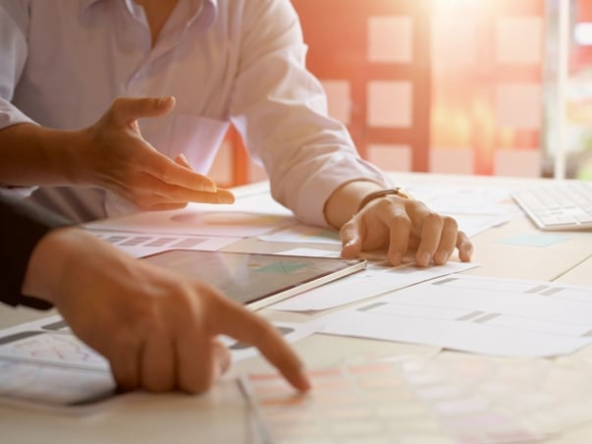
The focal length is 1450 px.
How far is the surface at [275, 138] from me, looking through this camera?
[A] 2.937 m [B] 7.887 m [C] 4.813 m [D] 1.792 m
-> D
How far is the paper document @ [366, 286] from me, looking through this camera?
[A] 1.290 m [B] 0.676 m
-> A
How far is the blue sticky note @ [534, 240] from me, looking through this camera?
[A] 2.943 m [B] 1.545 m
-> B
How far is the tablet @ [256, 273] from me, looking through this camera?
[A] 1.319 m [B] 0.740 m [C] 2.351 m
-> A
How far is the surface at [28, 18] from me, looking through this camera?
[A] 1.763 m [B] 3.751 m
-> A
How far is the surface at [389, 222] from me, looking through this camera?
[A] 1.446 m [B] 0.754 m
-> A
